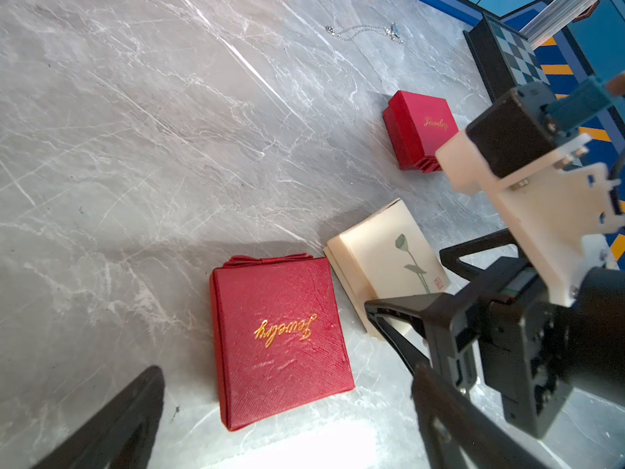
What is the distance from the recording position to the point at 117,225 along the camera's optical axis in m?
0.172

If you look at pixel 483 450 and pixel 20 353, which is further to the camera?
pixel 20 353

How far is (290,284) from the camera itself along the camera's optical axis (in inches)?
7.14

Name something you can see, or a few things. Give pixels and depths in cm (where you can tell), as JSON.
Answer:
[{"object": "silver chain necklace", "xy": [365, 31]}, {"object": "grey marble-pattern counter", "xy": [84, 162], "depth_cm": 17.3}]

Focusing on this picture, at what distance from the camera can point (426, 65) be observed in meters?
0.445

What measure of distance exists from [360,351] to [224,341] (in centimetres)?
12.9

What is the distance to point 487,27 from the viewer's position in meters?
0.522

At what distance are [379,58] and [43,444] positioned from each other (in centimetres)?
49.1

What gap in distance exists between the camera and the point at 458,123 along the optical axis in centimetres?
43.1

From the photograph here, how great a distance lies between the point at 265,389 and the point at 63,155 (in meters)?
0.200

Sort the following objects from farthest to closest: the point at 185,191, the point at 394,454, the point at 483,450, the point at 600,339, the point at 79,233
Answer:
the point at 394,454, the point at 185,191, the point at 79,233, the point at 600,339, the point at 483,450

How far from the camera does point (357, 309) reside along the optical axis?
0.237m

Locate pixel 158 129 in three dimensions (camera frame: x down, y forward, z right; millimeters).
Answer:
(-81, 204, -127)

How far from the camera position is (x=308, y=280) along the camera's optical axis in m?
0.189

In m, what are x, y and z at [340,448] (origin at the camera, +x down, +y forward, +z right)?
(0.149, 0.201, 0.020)

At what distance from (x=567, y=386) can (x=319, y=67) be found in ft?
1.109

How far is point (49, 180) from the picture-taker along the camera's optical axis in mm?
160

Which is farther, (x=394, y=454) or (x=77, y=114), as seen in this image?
(x=394, y=454)
